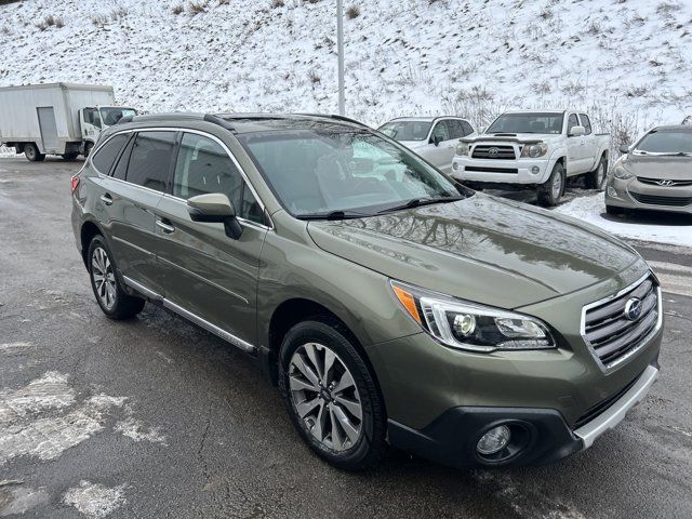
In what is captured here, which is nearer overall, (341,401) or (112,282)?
(341,401)

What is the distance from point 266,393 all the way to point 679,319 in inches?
145

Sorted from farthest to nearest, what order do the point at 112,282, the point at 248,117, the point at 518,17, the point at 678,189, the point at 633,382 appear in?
the point at 518,17, the point at 678,189, the point at 112,282, the point at 248,117, the point at 633,382

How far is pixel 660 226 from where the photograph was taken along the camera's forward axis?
29.0 feet

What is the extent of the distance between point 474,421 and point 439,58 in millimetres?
22019

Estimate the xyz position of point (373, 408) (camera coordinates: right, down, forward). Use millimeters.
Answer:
(128, 692, 2596)

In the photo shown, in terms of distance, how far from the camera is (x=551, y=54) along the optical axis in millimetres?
19688

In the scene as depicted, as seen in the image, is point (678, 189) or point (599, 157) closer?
point (678, 189)

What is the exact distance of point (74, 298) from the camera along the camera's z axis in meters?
5.63

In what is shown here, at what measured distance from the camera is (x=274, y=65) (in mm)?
26984

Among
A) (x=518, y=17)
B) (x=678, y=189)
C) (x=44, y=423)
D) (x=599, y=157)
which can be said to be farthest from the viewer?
(x=518, y=17)

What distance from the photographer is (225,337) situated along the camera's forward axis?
350 centimetres

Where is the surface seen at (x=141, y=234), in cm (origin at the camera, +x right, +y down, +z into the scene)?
(-153, -19, 416)

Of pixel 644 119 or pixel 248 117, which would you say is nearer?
pixel 248 117

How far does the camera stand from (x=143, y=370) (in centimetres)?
408

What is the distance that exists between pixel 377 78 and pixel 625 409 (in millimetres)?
22033

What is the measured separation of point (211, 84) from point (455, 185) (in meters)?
26.0

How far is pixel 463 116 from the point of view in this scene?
19047mm

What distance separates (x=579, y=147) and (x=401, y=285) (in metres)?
10.9

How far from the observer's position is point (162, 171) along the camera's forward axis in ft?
13.4

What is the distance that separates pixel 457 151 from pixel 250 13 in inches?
956

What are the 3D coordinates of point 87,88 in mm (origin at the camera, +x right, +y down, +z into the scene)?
(-10261, -6790, 22109)

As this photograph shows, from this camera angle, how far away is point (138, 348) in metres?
4.45
